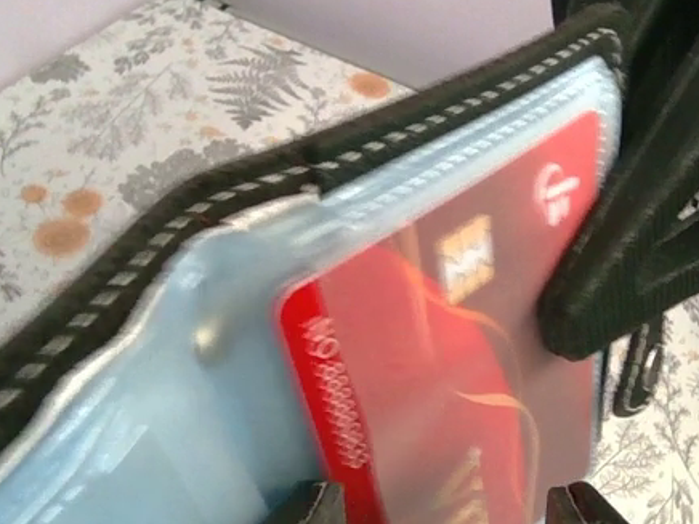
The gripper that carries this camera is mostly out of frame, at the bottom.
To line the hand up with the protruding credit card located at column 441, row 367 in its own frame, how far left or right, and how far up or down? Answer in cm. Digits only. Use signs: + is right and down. -0.1, -2.1
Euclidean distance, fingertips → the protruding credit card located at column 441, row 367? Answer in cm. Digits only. 2.2
